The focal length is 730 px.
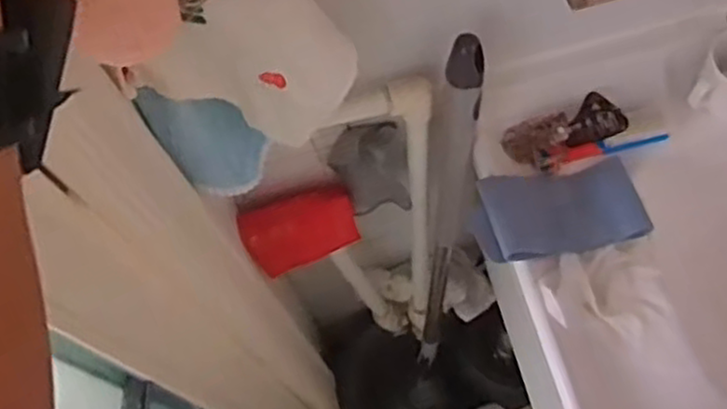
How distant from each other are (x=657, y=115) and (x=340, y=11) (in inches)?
15.35

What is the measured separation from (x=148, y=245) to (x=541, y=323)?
0.366m

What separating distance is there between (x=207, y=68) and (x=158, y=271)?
15.7 centimetres

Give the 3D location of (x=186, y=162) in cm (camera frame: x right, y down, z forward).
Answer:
(-14.4, -3.8, 62.9)

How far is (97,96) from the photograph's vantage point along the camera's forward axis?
0.480 m

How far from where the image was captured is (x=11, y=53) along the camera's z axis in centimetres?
23.6

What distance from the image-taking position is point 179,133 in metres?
0.607

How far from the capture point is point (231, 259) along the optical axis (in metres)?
0.763

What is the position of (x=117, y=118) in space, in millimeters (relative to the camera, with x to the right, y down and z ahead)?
(-159, -59, 500)

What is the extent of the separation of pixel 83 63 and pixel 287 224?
432 millimetres

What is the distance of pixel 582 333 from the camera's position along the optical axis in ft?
2.296

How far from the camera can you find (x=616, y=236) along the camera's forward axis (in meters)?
0.748

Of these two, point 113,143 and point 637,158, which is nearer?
point 113,143

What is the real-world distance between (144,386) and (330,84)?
267 millimetres

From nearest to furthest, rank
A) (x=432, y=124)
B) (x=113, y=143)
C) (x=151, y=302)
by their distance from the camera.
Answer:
(x=113, y=143) → (x=151, y=302) → (x=432, y=124)

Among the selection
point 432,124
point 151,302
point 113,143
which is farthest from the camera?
point 432,124

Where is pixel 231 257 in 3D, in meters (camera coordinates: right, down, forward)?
(-0.127, 0.049, 0.762)

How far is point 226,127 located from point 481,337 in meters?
0.891

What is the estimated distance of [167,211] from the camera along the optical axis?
573 mm

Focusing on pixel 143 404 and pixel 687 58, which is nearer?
pixel 143 404

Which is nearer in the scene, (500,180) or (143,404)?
(143,404)

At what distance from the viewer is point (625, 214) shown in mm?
747

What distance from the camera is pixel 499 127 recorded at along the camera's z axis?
780 millimetres
